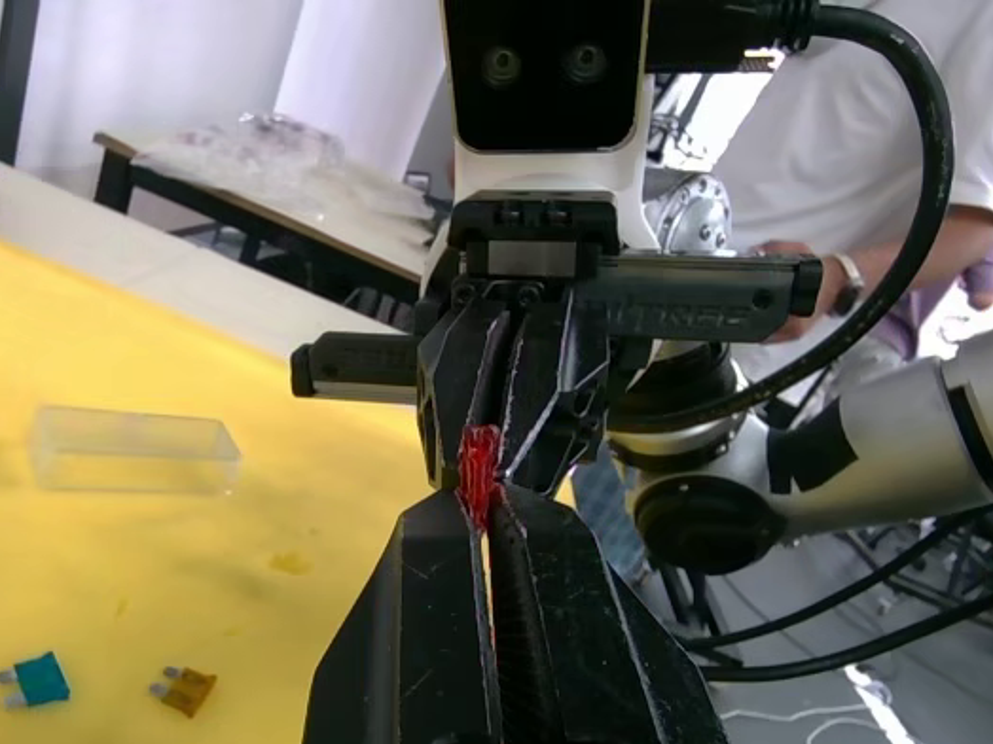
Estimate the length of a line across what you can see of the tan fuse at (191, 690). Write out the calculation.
Actual size: about 1.8 cm
Edge pixels: (164, 676), (206, 699)
Size in the image = sqrt((206 - 164)^2 + (699 - 676)^2) = 48 px
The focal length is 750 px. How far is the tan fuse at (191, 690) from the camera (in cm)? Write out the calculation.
Distance = focal length * actual size / size in the image = 750 * 1.8 / 48 = 28.1 cm
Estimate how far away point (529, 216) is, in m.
0.161
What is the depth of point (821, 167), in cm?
103.3
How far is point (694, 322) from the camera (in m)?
0.156
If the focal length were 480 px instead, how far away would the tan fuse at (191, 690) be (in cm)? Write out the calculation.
Distance = focal length * actual size / size in the image = 480 * 1.8 / 48 = 18.0 cm
